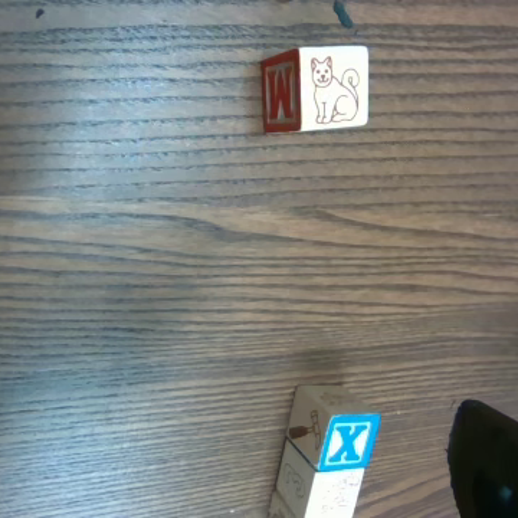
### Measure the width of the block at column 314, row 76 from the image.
2.9 centimeters

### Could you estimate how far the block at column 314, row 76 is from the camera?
17.1 centimeters

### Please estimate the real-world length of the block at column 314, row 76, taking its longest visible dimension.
4.2 centimeters

